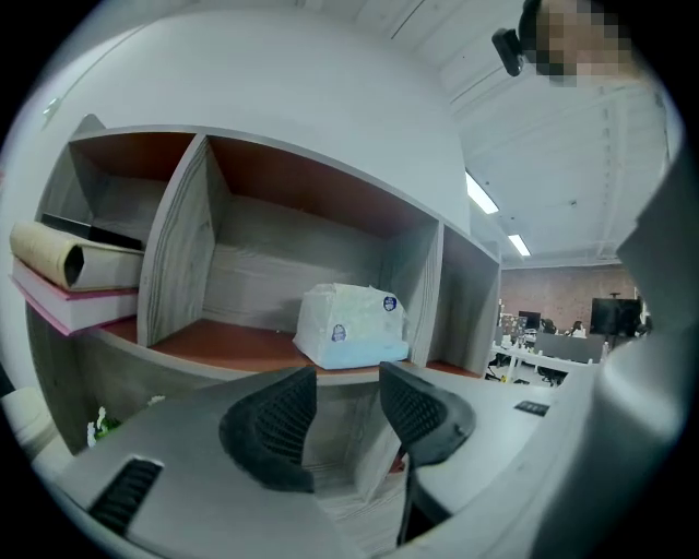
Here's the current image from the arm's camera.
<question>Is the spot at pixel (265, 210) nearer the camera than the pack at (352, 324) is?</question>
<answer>nope</answer>
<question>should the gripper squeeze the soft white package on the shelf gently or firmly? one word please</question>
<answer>gently</answer>
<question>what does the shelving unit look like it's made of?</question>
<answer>wood or wood-look board</answer>
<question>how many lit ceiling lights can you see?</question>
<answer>two lights</answer>
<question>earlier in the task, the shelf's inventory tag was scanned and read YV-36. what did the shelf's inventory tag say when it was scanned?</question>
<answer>the shelf's inventory tag read YV-36.</answer>
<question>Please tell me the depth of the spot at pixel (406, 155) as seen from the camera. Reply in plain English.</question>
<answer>The distance from the camera to the spot at pixel (406, 155) is 38.5 cm.</answer>
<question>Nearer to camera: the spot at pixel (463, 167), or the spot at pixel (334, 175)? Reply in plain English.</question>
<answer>Looking at the spot at pixel (463, 167) and the spot at pixel (334, 175), what sits nearer the lens is the spot at pixel (334, 175).</answer>
